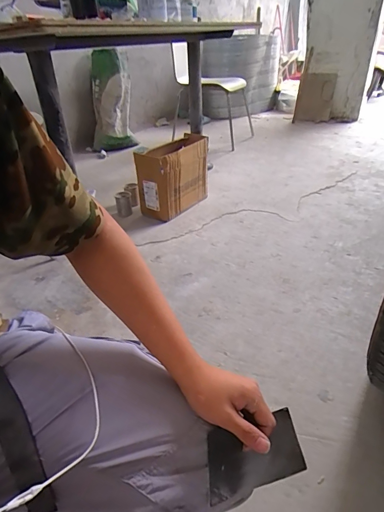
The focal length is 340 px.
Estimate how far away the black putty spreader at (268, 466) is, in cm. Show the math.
Endpoints: (208, 471), (299, 443)
Actual size ≈ 11.7 cm
Apparent size = √((299 - 208)² + (471 - 443)²) = 95 px
Distance from the camera = focal length × actual size / apparent size = 340 × 11.7 / 95 = 41.9 cm
